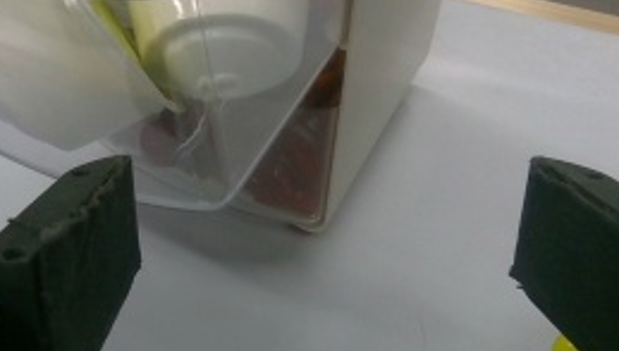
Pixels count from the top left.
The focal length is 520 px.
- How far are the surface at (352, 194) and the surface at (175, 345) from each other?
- I get 108 mm.
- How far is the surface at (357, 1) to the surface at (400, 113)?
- It's about 165 mm.
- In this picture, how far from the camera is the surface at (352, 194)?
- The depth is 256 mm.
